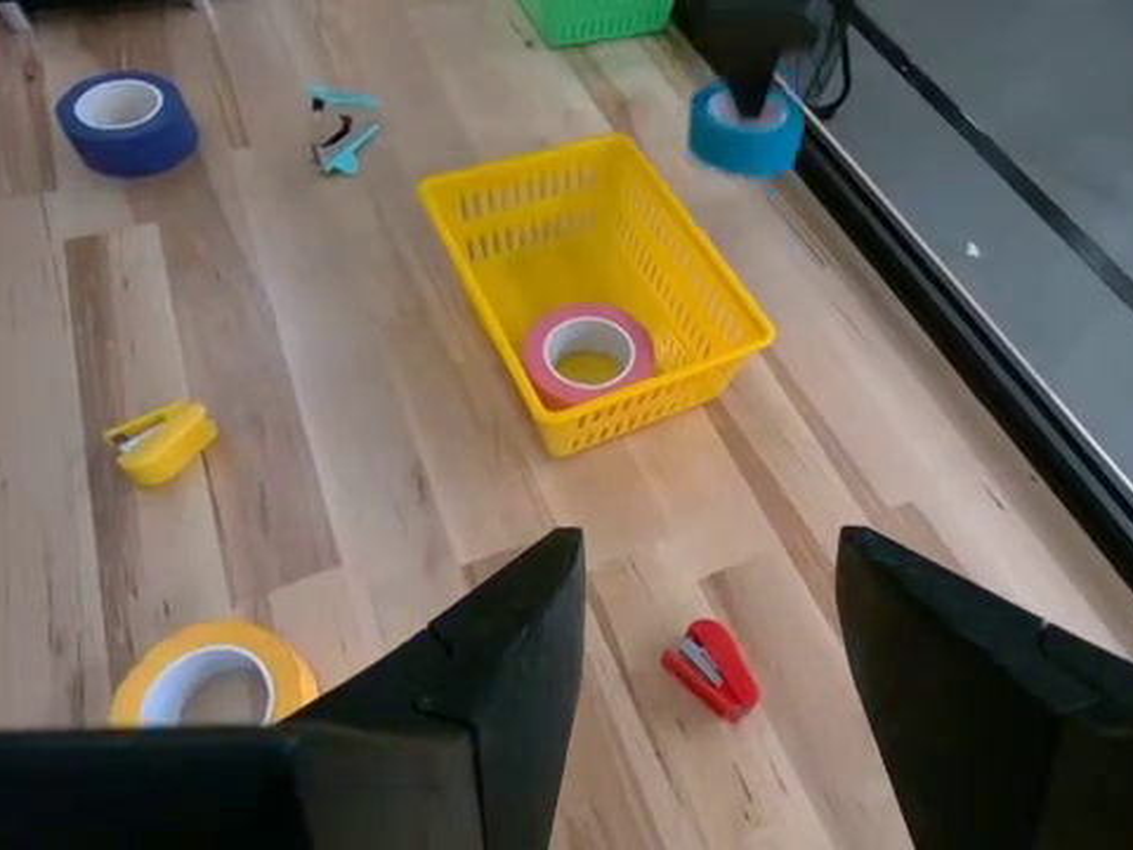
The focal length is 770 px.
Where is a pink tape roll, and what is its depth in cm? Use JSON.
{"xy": [584, 352], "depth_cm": 37.8}
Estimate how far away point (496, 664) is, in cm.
6.7
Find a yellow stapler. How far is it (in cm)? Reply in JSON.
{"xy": [159, 442], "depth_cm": 31.6}
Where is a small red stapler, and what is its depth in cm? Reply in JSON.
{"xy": [706, 674], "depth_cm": 29.6}
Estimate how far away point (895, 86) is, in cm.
212.8
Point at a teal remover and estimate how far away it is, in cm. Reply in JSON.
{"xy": [345, 128], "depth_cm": 45.2}
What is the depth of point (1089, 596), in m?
0.344
